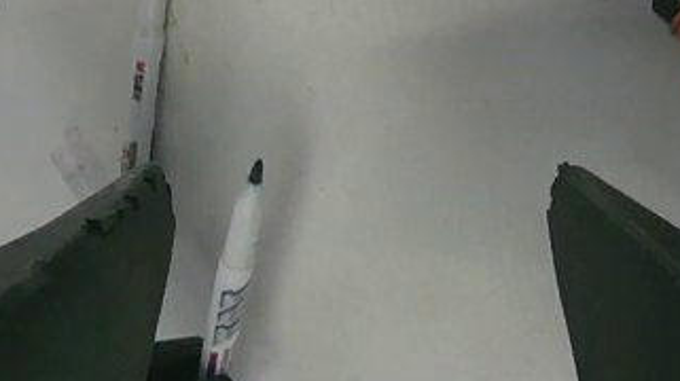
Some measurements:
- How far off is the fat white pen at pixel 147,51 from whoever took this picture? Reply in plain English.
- Estimated at 264 mm.
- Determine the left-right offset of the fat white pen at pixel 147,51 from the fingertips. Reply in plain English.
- Just about 70 mm to the left.
